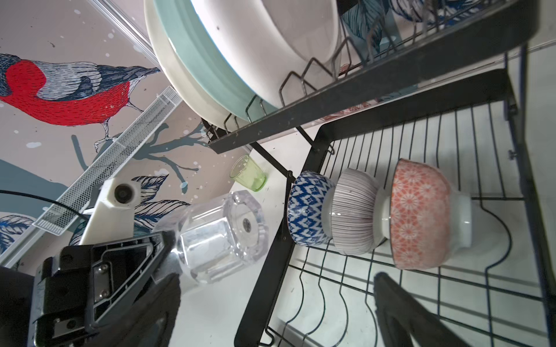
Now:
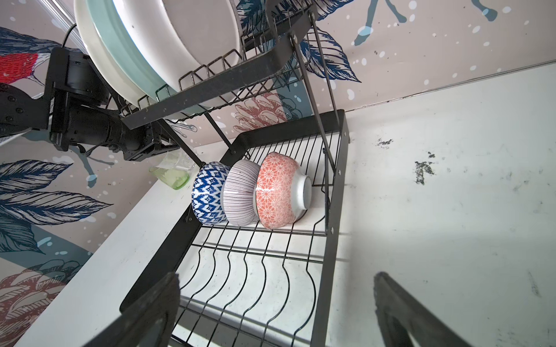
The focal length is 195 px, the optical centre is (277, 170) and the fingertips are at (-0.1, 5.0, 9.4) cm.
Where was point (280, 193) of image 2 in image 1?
[433, 230]
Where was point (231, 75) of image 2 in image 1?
[392, 69]
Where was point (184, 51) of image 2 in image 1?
[284, 46]
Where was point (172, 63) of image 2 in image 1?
[269, 68]
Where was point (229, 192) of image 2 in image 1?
[337, 218]
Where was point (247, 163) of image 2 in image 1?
[357, 176]
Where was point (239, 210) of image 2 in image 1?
[355, 242]
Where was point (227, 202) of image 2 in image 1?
[337, 232]
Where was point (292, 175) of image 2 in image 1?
[449, 200]
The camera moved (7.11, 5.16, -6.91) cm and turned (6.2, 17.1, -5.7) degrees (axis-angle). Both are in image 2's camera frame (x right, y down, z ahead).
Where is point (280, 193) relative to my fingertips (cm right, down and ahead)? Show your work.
Same point in image 1: (433, 230)
Lens distortion: small
Without the rotation = (433, 230) rotated by (-6.2, -17.1, 5.7) degrees = (352, 253)
Disparity in x = 352 - 280 = 72 px
Pixels from centre = 352 - 277 = 75 px
Depth = (focal length * move right - pixels from centre * move ahead) / disparity = (195 * 7.11 - 75 * (-6.91)) / 72 = (1386.45 - (-518.25)) / 72 = 1904.7 / 72 = 26.5 cm
Right of the camera ≈ 0.4 cm
Down from the camera ≈ 2.9 cm
Offset = (right, down, depth) - fingertips = (0.4, 2.9, 26.5) - (-0.1, 5.0, 9.4) = (0.5, -2.1, 17.1) cm
Would closing now pinch that exact spot? no
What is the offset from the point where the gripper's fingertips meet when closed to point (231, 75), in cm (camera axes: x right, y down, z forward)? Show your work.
Same point in image 1: (392, 69)
Lens distortion: small
Without the rotation = (392, 69) rotated by (-6.2, -17.1, 5.7) degrees = (327, 112)
Disparity in x = 327 - 231 = 96 px
Pixels from centre = 327 - 277 = 50 px
Depth = (focal length * move right - pixels from centre * move ahead) / disparity = (195 * 7.11 - 50 * (-6.91)) / 96 = (1386.45 - (-345.5)) / 96 = 1731.95 / 96 = 18.0 cm
Right of the camera ≈ -4.2 cm
Down from the camera ≈ -8.3 cm
Offset = (right, down, depth) - fingertips = (-4.2, -8.3, 18.0) - (-0.1, 5.0, 9.4) = (-4.1, -13.3, 8.6) cm
Would closing now pinch that exact spot? no
